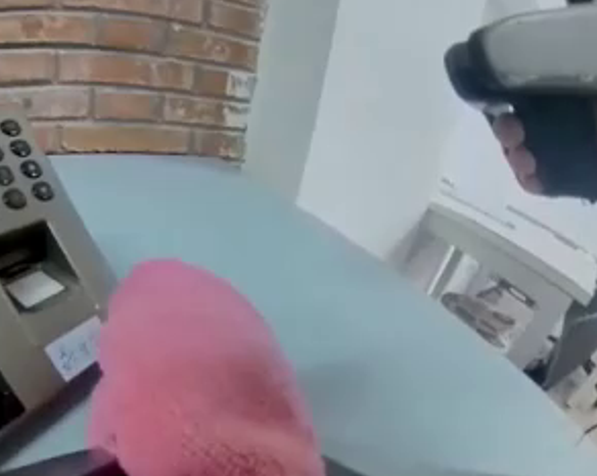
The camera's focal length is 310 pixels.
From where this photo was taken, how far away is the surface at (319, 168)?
around 52.7 centimeters
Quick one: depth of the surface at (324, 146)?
around 51.1 centimeters
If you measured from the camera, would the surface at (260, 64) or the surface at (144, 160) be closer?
the surface at (144, 160)
